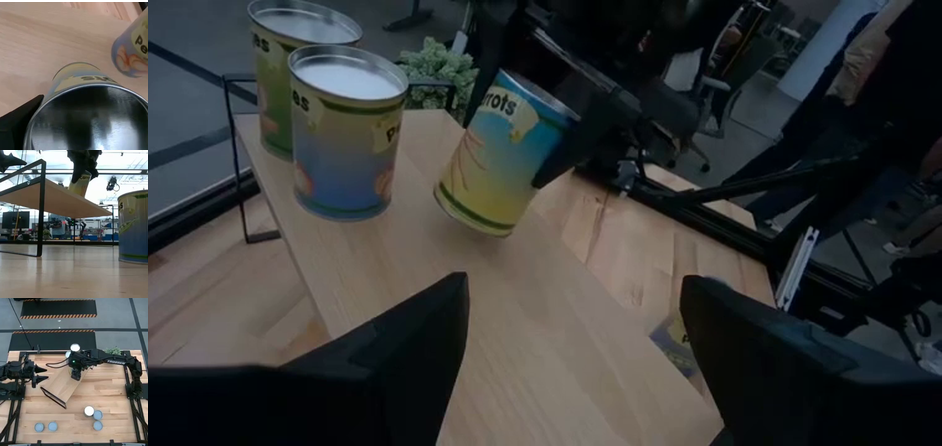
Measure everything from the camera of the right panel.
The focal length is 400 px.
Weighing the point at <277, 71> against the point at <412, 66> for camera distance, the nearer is the point at <277, 71>.
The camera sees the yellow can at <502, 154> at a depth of 10.3 inches.
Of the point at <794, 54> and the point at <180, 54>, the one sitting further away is the point at <794, 54>.
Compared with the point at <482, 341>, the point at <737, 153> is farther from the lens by 125.2 inches.
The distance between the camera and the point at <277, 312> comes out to 14.3 inches.
